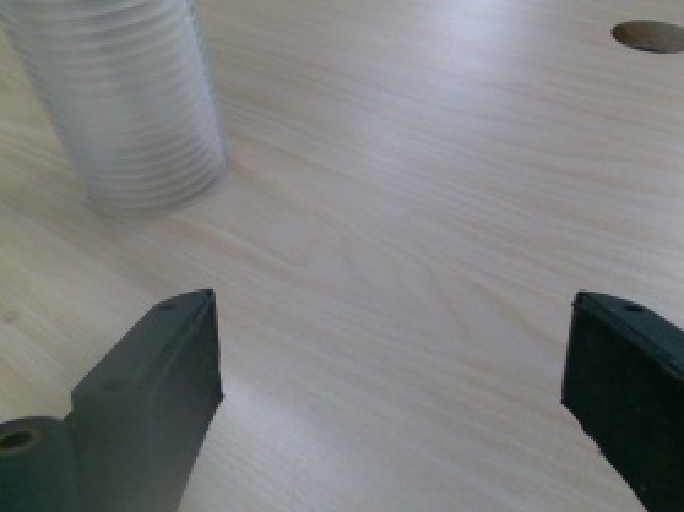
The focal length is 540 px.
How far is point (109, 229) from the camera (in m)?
0.233
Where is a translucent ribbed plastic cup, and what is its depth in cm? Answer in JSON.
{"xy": [109, 50], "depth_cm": 18.8}
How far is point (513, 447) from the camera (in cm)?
15.9
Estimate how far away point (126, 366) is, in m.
0.073
